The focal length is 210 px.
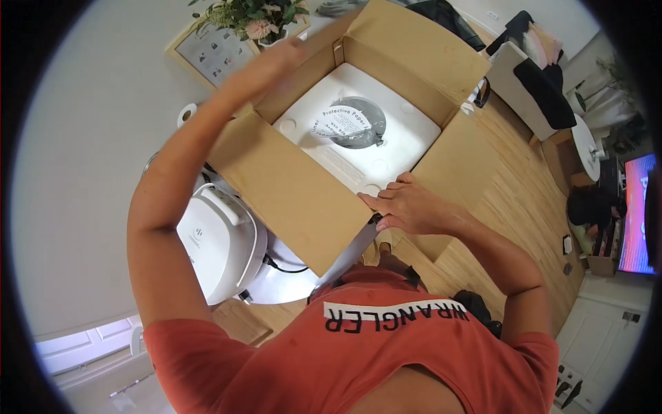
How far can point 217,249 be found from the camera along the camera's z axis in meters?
0.38

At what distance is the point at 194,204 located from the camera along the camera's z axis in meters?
0.39

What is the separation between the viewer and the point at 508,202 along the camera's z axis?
3.897 ft

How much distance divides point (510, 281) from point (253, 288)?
626 millimetres

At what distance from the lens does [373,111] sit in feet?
1.60

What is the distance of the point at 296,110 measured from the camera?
1.428 ft

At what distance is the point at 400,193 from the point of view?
289mm

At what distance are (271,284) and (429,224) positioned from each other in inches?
18.94

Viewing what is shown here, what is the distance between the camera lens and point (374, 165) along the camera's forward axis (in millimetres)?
423

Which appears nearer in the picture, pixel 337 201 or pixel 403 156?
pixel 337 201

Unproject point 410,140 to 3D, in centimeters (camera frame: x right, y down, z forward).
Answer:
(15.8, -16.8, 41.6)

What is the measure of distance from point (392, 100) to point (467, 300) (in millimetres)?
1183

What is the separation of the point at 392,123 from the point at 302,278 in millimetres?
460

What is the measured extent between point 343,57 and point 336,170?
0.31 meters

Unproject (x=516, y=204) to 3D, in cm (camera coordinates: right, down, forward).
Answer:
(137.6, -11.3, 118.7)

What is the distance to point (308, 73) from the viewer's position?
0.40 m

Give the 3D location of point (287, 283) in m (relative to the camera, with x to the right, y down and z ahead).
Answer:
(-0.142, 0.185, 0.576)

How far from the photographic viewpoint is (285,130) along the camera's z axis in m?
0.44

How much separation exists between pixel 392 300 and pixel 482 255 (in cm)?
14.1
